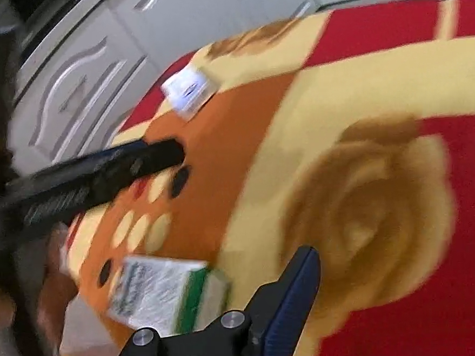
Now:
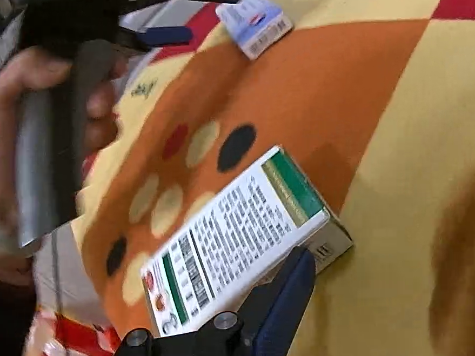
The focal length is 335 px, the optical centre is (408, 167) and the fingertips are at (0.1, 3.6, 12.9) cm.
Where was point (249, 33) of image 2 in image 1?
[185, 100]
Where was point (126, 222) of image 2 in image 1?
[110, 249]
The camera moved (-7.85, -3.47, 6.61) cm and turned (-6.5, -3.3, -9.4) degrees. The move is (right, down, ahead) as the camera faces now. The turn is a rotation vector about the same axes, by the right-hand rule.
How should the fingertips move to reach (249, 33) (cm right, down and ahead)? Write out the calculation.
Same point in image 1: (185, 100)
Lens distortion: too large to triangulate
Depth ≈ 23.0 cm
Right of the camera ≈ -12.7 cm
Down from the camera ≈ -10.7 cm
Offset = (right, down, depth) - fingertips = (-12.7, -10.7, 23.0) - (0.1, 3.6, 12.9) = (-12.8, -14.3, 10.1) cm
Would closing now pinch that exact spot? no
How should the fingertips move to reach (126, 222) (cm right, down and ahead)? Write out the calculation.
Same point in image 1: (110, 249)
Lens distortion: large, but it mostly cancels out here
Without the rotation = (110, 249) rotated by (6.5, 3.3, 9.4) degrees = (141, 162)
Parallax in y = 162 - 222 = -60 px
Pixels from centre = 162 - 167 = -5 px
Depth = (focal length × move down - pixels from centre × move ahead) / parallax = (335 × (-3.47) - (-5) × 6.61) / (-60) = (-1162.45 - (-33.05)) / (-60) = -1129.4 / (-60) = 18.8 cm
Right of the camera ≈ -22.0 cm
Down from the camera ≈ 4.3 cm
Offset = (right, down, depth) - fingertips = (-22.0, 4.3, 18.8) - (0.1, 3.6, 12.9) = (-22.1, 0.7, 5.9) cm
Would closing now pinch that exact spot? no
